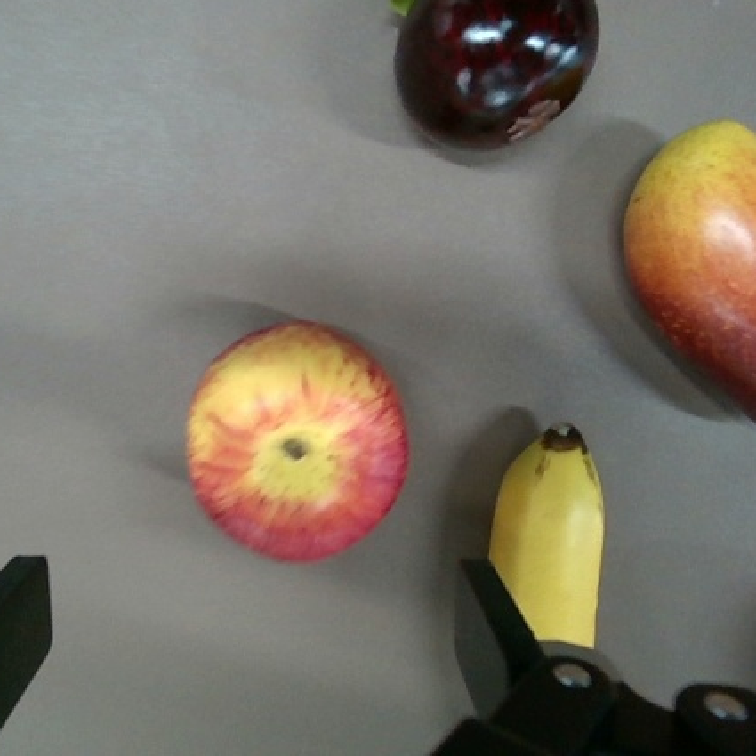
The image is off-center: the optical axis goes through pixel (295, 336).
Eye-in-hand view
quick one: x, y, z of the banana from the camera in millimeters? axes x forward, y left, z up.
237, -87, -65
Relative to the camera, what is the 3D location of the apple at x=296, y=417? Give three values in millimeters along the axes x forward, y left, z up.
204, 0, -24
